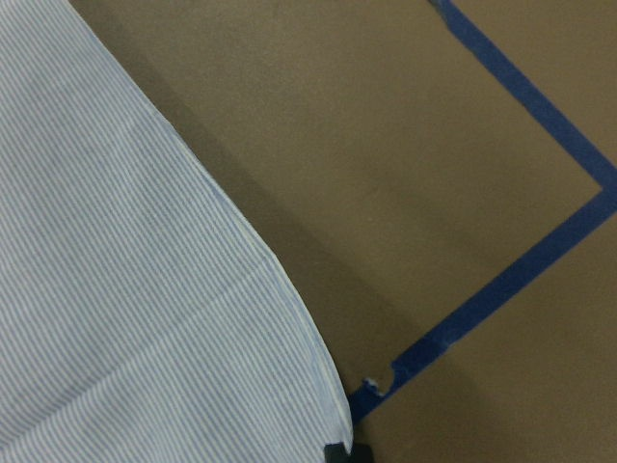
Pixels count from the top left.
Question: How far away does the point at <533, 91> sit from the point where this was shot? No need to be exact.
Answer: 195mm

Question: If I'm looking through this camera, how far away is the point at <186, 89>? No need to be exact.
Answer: 214mm

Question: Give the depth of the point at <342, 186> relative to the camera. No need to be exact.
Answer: 198mm

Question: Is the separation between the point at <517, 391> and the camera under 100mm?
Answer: No

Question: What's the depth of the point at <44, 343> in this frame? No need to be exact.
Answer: 193mm

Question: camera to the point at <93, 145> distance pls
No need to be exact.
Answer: 214mm

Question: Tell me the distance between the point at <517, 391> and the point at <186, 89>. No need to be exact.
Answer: 197mm

